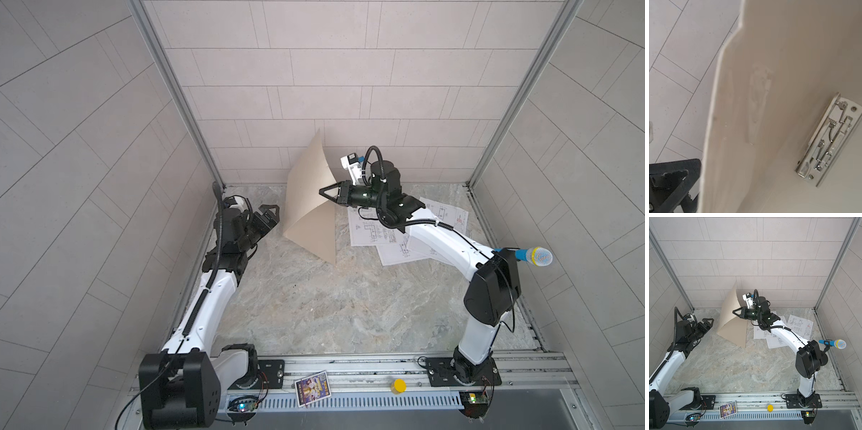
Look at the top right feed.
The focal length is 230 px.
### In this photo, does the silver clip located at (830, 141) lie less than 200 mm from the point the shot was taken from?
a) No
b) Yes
a

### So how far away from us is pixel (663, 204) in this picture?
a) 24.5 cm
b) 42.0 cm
a

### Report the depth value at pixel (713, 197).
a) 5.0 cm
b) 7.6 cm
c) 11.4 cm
c

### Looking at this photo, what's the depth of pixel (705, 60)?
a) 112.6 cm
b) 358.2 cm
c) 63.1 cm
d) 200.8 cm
c

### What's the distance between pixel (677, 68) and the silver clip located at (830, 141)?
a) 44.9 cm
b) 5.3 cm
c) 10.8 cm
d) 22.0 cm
a

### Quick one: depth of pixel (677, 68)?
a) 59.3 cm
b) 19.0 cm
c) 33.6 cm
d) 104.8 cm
a

